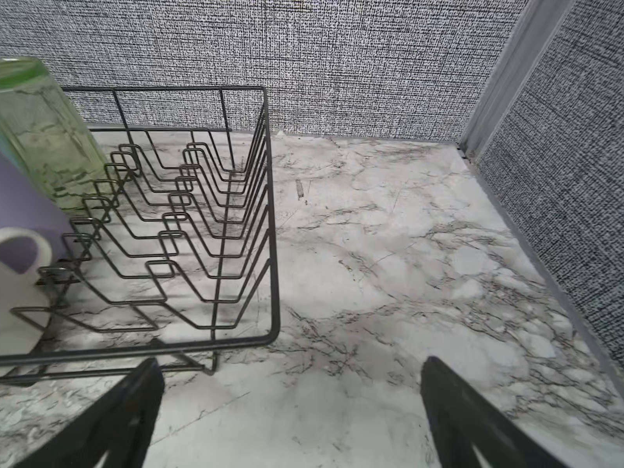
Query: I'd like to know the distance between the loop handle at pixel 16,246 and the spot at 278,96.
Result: 43.3 centimetres.
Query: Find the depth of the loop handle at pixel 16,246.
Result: 20.0 centimetres.
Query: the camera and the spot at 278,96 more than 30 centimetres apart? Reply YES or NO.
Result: YES.
